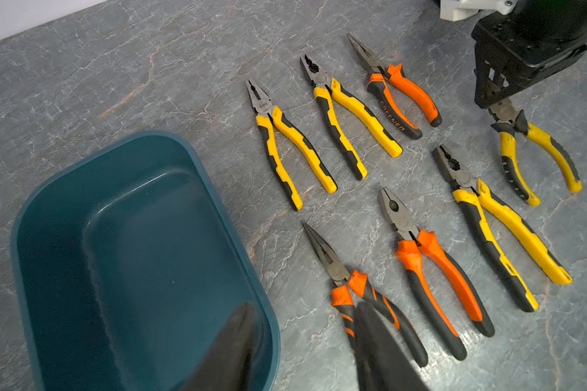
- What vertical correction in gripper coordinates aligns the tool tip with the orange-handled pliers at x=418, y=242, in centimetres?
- 9.5 centimetres down
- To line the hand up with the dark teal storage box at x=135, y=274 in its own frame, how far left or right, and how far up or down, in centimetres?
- 16.8 centimetres left, 12.1 centimetres down
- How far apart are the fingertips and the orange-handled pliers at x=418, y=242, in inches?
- 8.5 inches
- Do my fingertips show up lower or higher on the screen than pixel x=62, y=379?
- higher
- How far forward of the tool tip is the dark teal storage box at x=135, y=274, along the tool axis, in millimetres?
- 130 millimetres
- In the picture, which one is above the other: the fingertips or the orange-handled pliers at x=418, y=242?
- the orange-handled pliers at x=418, y=242
